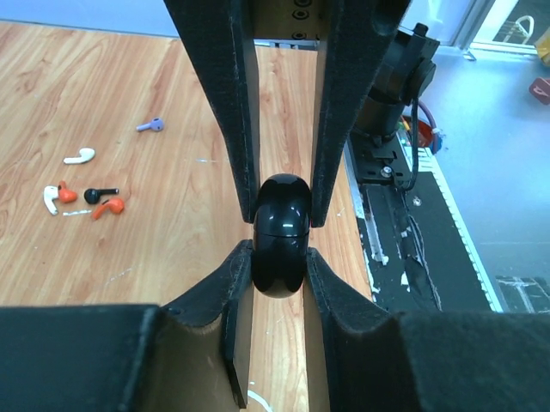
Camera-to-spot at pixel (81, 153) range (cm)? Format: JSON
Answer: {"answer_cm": 37.6}
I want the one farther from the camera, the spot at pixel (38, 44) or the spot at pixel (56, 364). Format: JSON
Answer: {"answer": "spot at pixel (38, 44)"}
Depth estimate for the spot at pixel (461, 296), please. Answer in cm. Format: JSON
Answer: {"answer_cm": 32.6}
